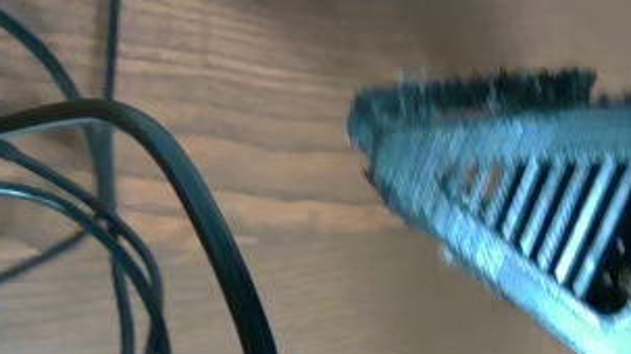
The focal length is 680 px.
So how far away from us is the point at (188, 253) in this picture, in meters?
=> About 0.313 meters from the camera.
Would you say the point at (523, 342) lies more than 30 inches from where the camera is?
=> no
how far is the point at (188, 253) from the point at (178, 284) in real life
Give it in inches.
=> 0.6 inches
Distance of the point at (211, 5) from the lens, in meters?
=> I'd say 0.327 meters.
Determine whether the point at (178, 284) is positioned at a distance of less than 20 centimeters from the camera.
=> no
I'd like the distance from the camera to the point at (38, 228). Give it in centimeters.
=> The depth is 26.6 centimeters.
